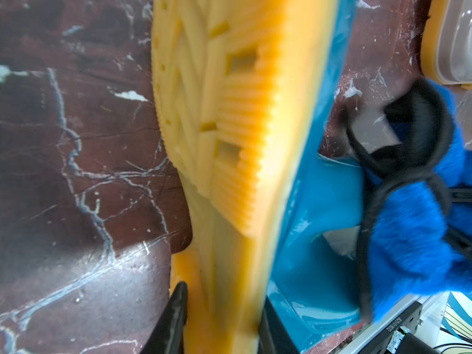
The left/right gap between the gripper fingers and the blue cloth at (414, 263) measures 5.4 inches right.
The gripper's remaining advance to be level with the blue cloth at (414, 263) is 1.4 inches.
